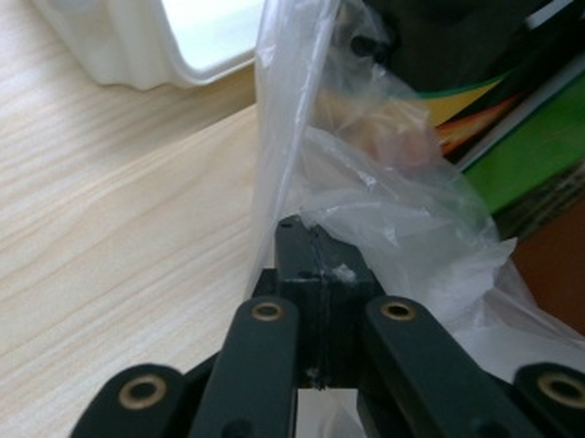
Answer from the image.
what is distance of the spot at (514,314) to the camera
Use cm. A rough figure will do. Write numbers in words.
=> fifteen centimetres
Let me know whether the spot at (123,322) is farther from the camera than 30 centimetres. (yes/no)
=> no
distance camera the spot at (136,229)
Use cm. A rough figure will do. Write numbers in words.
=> sixteen centimetres
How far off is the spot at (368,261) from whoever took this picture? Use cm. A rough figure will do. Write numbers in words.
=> ten centimetres
